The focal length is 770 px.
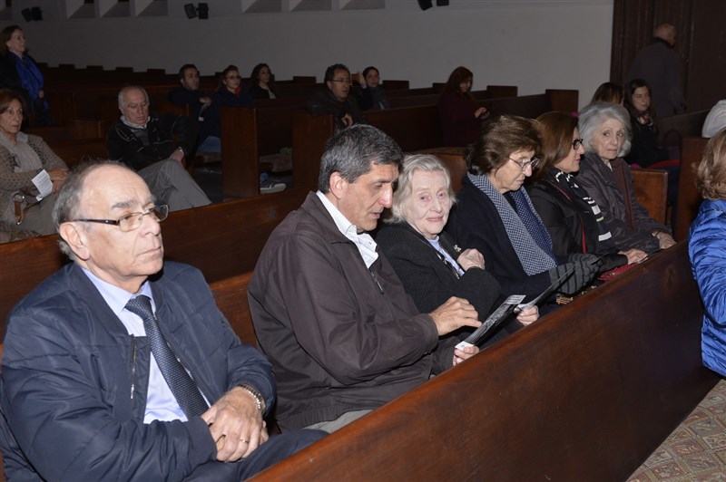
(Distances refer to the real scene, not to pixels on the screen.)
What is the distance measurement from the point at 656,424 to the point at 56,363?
1821 mm

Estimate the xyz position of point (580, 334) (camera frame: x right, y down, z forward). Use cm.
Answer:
(57, 25, 202)

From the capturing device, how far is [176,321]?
5.79 ft

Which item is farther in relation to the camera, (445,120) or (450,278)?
(445,120)

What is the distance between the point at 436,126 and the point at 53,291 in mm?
5745

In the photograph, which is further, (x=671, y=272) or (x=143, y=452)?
(x=671, y=272)

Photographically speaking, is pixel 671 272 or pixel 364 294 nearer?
pixel 364 294

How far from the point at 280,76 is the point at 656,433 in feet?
39.3

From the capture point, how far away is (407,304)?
2270 mm

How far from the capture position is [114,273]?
1677mm

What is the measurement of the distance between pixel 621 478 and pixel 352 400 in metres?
0.84

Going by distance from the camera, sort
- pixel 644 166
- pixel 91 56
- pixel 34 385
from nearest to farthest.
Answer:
pixel 34 385
pixel 644 166
pixel 91 56

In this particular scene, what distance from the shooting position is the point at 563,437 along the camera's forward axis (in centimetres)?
192

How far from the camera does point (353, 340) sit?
1924 millimetres

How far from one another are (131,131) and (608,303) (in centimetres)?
363

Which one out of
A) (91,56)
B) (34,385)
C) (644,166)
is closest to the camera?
(34,385)

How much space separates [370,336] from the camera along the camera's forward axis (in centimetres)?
197

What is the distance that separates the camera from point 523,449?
1771mm

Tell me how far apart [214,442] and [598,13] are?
9.53m

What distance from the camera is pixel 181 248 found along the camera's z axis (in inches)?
123

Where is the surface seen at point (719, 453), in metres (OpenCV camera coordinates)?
(1.13, 0.68, 2.43)

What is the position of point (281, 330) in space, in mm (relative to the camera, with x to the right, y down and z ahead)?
(-222, 244, 2092)

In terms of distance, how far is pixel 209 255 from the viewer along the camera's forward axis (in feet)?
10.7
